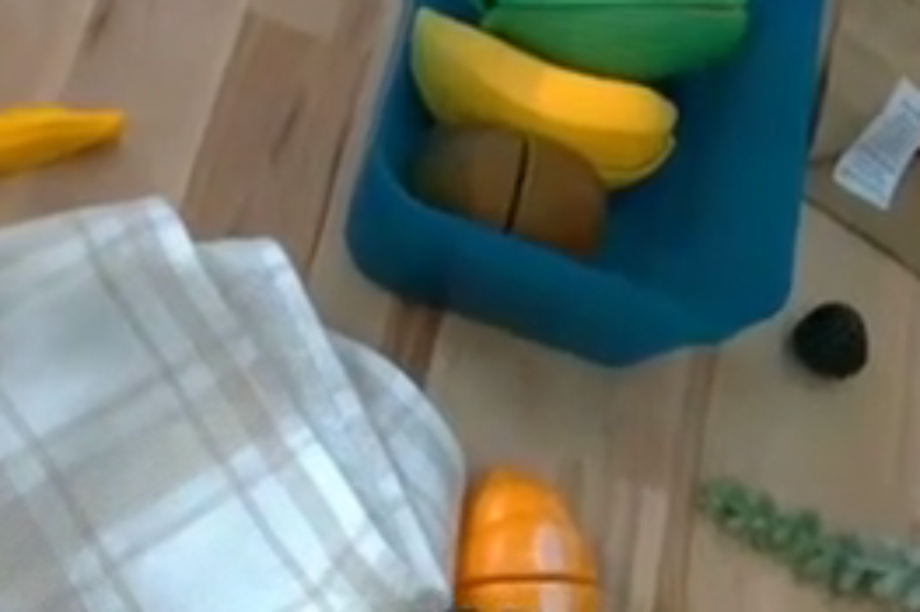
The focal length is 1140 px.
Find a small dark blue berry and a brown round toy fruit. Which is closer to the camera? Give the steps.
Small dark blue berry: pixel (830, 344), depth ≈ 38.9 cm
Brown round toy fruit: pixel (505, 180), depth ≈ 32.4 cm
Comparison: 32.4 < 38.9
Answer: brown round toy fruit
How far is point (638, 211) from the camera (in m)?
0.39
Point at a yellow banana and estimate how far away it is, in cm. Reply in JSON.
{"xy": [15, 138], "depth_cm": 32.0}
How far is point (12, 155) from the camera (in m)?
0.32
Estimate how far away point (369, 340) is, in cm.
35.0
